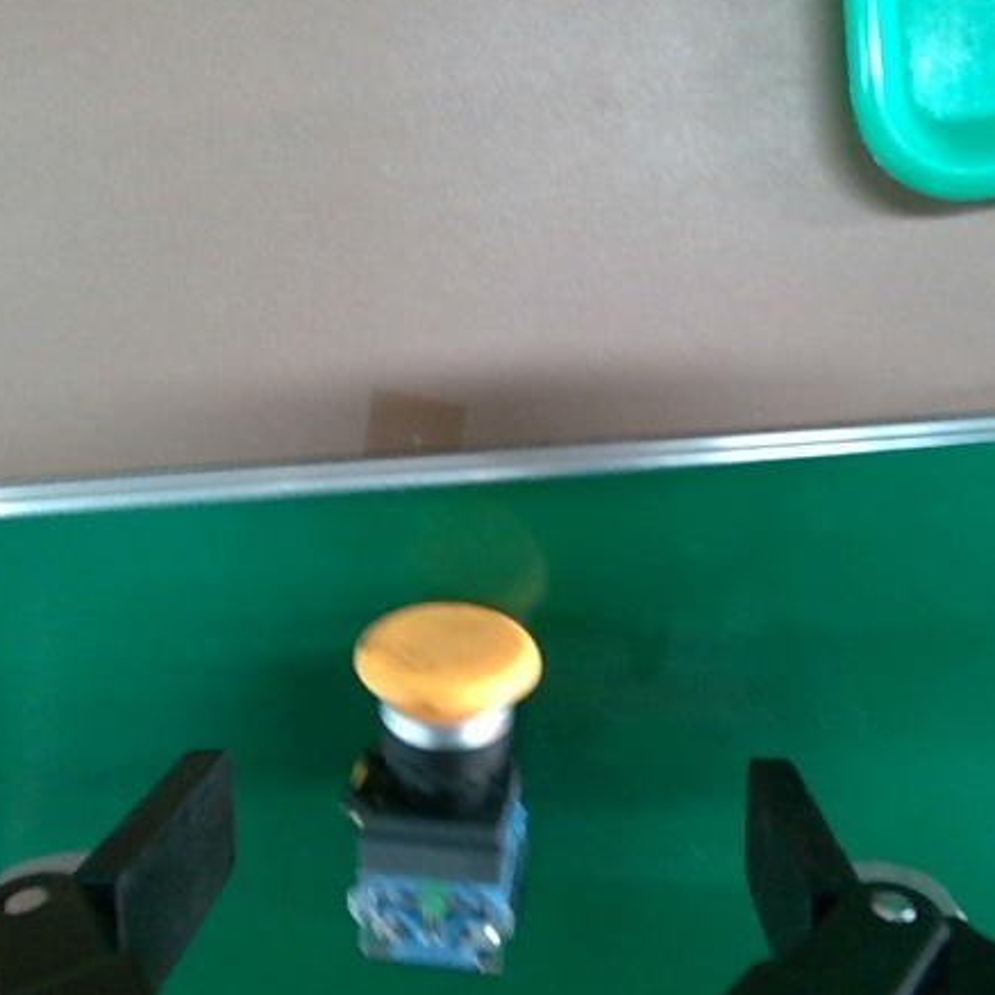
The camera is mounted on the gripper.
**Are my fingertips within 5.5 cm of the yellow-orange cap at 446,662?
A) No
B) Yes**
B) Yes

